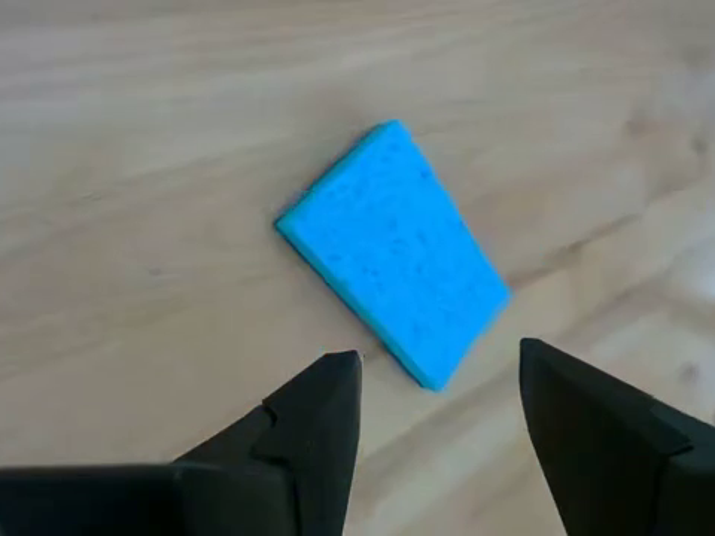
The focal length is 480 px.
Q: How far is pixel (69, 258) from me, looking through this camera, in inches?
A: Pixel (69, 258) sits about 6.0 inches away.
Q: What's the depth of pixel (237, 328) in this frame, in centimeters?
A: 18.1 centimeters or so.
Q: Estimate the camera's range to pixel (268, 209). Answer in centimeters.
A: 18.3 centimeters or so.
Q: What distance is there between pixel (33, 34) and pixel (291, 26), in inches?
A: Around 3.2 inches.
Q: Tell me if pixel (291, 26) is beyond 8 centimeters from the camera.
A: Yep.
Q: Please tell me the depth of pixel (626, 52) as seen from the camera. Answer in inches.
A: That's 11.0 inches.
